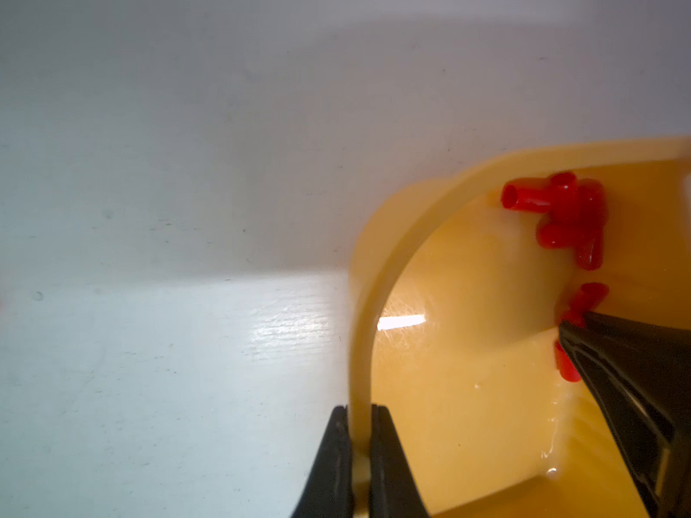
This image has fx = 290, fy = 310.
**Question:** Distance of the surface at (120, 371) from the lens (cm)? A rough figure will do. Leave out the unit.
**Answer:** 14

**Question:** Distance of the storage box located at (366, 314) from the lens (cm)? A rough figure will do. Leave out the unit.
**Answer:** 8

**Question:** Distance of the surface at (589, 91) from the lens (cm)? A rough figure will do. Leave out the unit.
**Answer:** 13

**Question:** Distance of the surface at (237, 497) from the lens (cm)? A rough figure will do. Leave out the unit.
**Answer:** 17

**Question:** Distance of the surface at (218, 55) from the lens (cm)? A rough figure will do. Leave out the unit.
**Answer:** 11

**Question:** Distance of the surface at (451, 495) from the lens (cm)? A rough figure will do. Leave out the unit.
**Answer:** 18

**Question:** How far is it from the surface at (405, 355) over to the surface at (237, 497) (cm)? A rough figure will do. Leave out the unit.
**Answer:** 13

